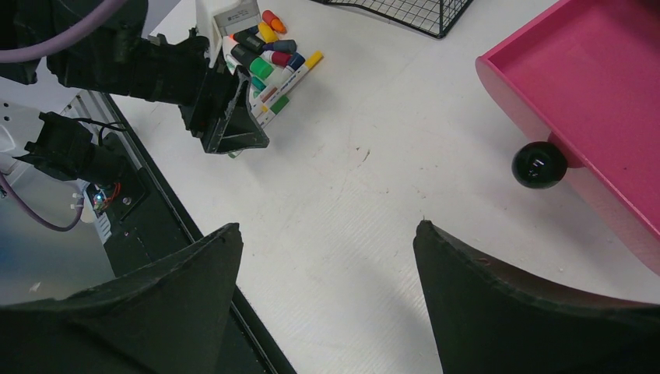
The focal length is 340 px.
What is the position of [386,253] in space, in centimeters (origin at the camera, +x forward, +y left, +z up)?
(37.0, -6.1, -7.0)

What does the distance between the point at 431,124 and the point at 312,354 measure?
0.295m

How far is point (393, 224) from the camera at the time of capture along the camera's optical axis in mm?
378

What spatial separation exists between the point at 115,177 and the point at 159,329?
23.45 inches

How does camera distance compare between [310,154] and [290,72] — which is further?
[290,72]

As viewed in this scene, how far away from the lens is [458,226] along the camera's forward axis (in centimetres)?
35.2

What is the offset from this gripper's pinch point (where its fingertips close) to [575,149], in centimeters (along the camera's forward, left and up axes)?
(4.0, -14.0, 4.1)

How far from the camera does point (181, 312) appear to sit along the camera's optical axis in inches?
3.48

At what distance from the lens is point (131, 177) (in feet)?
1.862

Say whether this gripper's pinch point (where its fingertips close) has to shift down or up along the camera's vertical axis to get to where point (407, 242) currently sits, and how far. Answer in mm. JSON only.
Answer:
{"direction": "down", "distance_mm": 39}

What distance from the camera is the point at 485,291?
0.272ft

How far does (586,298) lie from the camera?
6.6 centimetres

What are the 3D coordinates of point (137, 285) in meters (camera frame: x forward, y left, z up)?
(0.079, 0.046, -0.023)

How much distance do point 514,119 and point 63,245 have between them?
713 millimetres

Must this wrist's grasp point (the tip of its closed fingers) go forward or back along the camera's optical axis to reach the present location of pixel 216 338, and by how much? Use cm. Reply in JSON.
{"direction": "back", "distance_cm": 3.3}

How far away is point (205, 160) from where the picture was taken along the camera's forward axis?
52.3cm

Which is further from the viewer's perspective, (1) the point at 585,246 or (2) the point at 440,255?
(1) the point at 585,246

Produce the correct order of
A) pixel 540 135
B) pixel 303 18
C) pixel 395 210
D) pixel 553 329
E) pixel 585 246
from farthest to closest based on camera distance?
pixel 303 18
pixel 395 210
pixel 585 246
pixel 540 135
pixel 553 329

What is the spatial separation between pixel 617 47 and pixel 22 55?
418 millimetres

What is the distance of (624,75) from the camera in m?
0.223

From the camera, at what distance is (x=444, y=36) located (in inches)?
17.08

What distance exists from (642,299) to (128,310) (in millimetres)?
374

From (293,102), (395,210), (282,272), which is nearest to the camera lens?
(395,210)

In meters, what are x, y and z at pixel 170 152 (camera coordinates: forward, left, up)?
(0.561, 0.269, 0.063)

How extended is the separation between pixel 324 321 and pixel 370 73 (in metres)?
0.324

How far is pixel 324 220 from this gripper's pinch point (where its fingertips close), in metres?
0.263

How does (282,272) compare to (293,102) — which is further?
(293,102)
